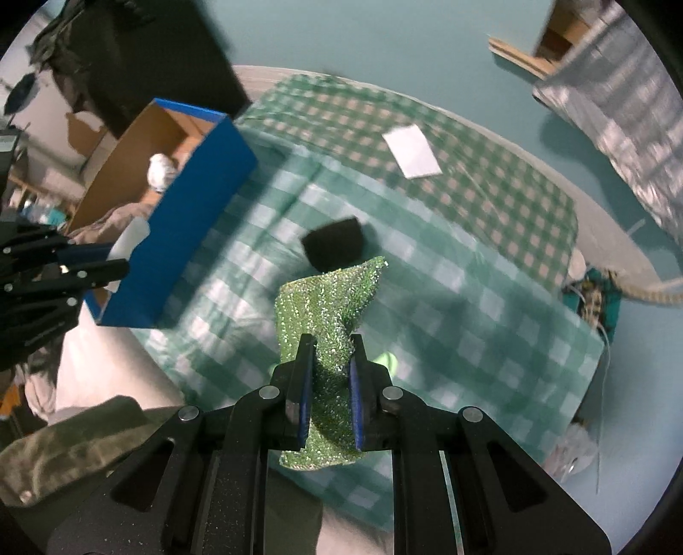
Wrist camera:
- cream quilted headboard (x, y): Can't see any cream quilted headboard.
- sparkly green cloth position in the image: (324,299)
